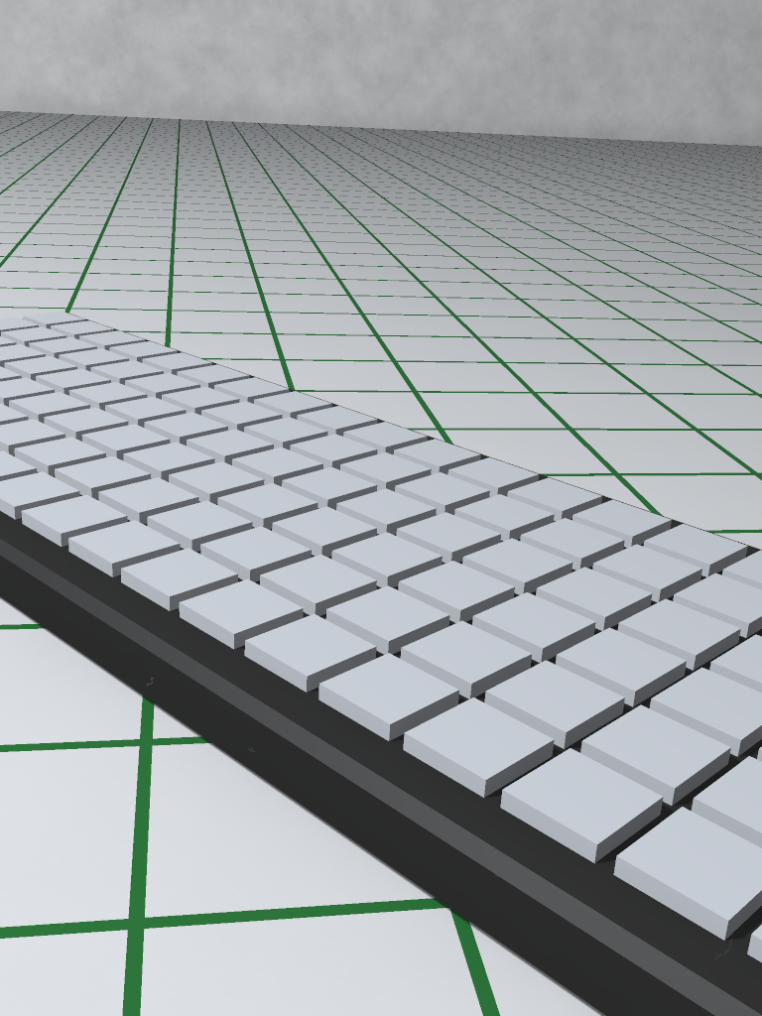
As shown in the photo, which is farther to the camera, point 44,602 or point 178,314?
point 178,314

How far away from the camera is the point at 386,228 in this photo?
81.6 cm

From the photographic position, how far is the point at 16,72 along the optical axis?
6.232 feet

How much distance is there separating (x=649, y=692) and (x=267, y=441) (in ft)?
0.470

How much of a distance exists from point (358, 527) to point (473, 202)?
2.637 ft

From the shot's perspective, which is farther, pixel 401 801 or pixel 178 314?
pixel 178 314

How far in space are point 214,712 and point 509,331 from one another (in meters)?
0.356

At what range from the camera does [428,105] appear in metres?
2.022

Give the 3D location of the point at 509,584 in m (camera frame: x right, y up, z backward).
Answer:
(0.025, -0.015, -0.224)

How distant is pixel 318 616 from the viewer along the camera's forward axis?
20.7 cm

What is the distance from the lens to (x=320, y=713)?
0.182 metres

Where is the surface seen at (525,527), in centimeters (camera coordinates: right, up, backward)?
(3.2, -0.4, -25.4)

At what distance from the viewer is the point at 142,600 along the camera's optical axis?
0.215 metres

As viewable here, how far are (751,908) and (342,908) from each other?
0.055 meters

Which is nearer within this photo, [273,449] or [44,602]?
[44,602]

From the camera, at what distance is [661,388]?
43.8cm

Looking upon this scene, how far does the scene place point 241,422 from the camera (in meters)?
0.313

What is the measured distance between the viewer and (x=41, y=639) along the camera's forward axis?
0.228m

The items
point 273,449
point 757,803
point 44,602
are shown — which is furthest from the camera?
point 273,449

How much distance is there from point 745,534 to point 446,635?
131 mm

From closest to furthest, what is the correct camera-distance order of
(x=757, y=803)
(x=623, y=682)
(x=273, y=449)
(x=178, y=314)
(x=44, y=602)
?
(x=757, y=803)
(x=623, y=682)
(x=44, y=602)
(x=273, y=449)
(x=178, y=314)

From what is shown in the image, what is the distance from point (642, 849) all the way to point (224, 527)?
0.122 metres

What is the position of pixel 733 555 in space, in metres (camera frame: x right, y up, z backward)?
(0.075, -0.010, -0.245)
